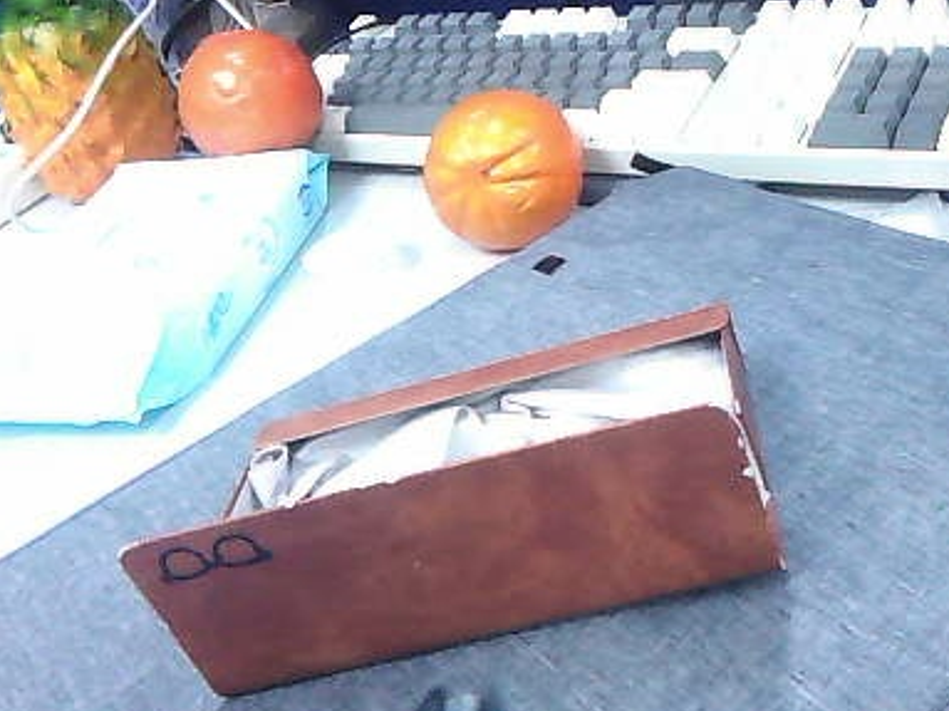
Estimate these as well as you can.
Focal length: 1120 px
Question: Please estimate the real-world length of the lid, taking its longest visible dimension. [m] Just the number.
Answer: 0.159

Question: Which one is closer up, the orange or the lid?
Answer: lid

